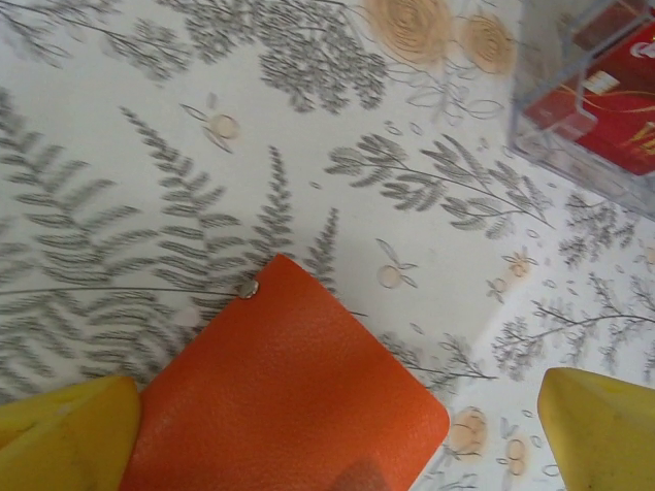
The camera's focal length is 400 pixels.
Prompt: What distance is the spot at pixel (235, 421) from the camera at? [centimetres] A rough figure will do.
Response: about 10 centimetres

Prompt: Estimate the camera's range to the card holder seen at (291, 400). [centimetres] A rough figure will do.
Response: about 10 centimetres

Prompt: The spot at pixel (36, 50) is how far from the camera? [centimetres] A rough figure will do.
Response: about 11 centimetres

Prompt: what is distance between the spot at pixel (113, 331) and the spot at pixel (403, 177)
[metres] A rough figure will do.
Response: about 0.11 metres

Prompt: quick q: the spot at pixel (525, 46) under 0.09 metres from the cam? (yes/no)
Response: no

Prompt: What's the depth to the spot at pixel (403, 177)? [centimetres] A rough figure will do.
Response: about 15 centimetres

